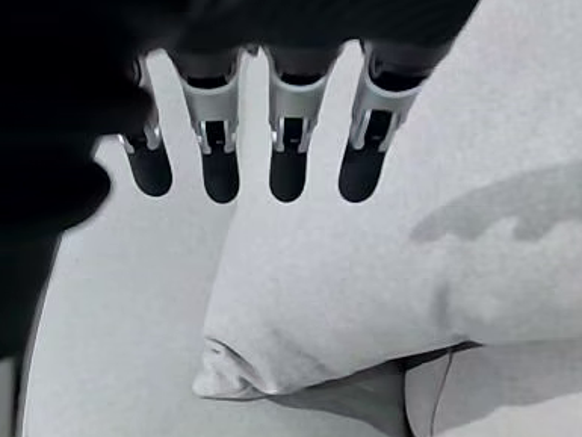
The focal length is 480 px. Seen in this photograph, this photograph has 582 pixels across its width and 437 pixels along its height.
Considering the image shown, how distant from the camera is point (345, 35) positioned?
85mm

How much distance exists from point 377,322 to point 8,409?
0.23 metres

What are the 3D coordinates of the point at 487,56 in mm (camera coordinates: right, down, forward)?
(86, -71, 239)

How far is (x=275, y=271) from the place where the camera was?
0.956 ft

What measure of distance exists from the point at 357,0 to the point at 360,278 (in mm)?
200

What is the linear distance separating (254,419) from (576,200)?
0.23 meters

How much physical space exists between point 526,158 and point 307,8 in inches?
6.68

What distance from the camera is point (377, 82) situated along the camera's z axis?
0.13 metres

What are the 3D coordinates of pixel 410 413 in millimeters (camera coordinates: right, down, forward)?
(95, 157, 382)

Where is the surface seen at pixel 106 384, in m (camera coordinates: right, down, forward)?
(-0.138, 0.124, 0.333)

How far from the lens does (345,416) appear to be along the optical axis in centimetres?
34.9

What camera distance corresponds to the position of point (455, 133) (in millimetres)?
237

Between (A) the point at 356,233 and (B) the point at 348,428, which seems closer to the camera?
(A) the point at 356,233

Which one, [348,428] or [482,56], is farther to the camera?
[348,428]

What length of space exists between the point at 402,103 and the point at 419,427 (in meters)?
0.31

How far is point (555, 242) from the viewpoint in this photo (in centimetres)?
21.2

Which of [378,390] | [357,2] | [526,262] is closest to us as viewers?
[357,2]

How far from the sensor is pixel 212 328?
0.33 metres

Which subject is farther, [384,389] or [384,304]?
[384,389]

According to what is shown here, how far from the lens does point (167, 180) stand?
18.4cm

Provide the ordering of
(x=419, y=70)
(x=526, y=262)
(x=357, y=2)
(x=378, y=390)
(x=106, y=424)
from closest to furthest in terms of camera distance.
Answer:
1. (x=357, y=2)
2. (x=419, y=70)
3. (x=526, y=262)
4. (x=106, y=424)
5. (x=378, y=390)

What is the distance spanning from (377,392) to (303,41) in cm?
35.3

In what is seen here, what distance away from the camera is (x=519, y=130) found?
22.1 centimetres
